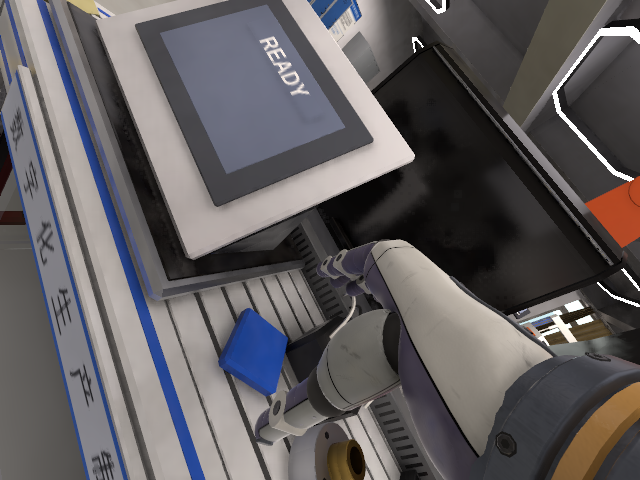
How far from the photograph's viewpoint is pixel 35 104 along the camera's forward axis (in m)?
0.21

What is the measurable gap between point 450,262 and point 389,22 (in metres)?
7.09

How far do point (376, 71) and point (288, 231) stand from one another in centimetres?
702.1

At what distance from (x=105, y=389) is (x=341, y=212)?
0.35 metres

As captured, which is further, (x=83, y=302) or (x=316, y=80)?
(x=316, y=80)

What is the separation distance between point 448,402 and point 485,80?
16.552ft

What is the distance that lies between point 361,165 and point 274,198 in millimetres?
93

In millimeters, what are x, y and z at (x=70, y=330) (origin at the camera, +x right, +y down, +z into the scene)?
(-176, 64, 176)

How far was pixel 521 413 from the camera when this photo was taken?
5.1 cm

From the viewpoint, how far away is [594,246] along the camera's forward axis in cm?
28.9

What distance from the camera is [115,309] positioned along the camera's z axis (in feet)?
0.57

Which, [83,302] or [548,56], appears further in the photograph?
[548,56]

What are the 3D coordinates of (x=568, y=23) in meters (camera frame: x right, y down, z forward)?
(1.694, -1.476, 1.697)

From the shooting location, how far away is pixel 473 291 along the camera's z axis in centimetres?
33.8

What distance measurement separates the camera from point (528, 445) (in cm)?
4.7

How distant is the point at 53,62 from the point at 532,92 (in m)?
3.48

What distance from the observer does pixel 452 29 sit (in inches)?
154.60

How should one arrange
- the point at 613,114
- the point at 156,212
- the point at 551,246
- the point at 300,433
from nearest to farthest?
the point at 300,433 → the point at 156,212 → the point at 551,246 → the point at 613,114

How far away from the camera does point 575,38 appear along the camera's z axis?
5.634 ft

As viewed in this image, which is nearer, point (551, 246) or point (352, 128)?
point (352, 128)

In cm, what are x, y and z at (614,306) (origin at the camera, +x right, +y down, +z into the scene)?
(601.7, 135.9, 508.7)

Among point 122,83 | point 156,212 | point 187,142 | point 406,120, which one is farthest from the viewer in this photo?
point 406,120

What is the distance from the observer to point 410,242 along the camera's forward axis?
14.73 inches
